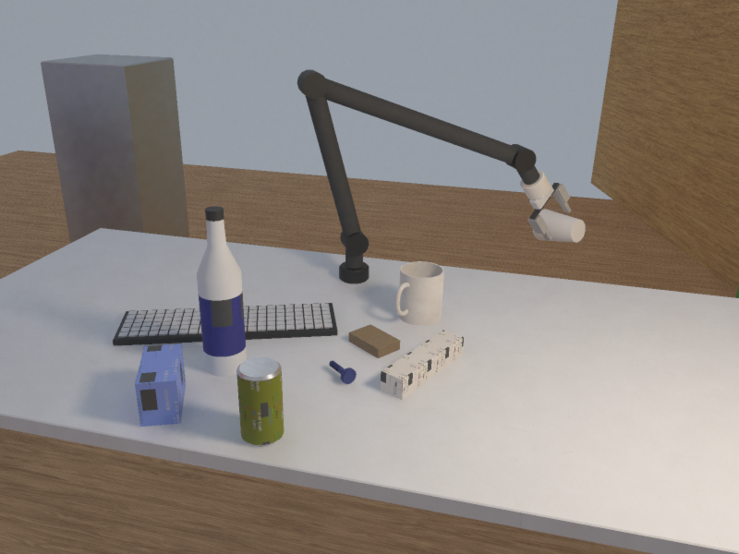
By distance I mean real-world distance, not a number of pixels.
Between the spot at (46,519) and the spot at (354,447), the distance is 1.47 m.
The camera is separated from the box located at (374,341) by 1.30 m.
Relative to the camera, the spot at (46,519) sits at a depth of 2.04 m.
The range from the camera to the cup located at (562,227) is 1.70 m.
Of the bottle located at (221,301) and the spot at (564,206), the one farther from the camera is the spot at (564,206).
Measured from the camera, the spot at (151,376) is 1.05 m away.
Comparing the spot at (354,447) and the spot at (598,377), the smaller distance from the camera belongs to the spot at (354,447).
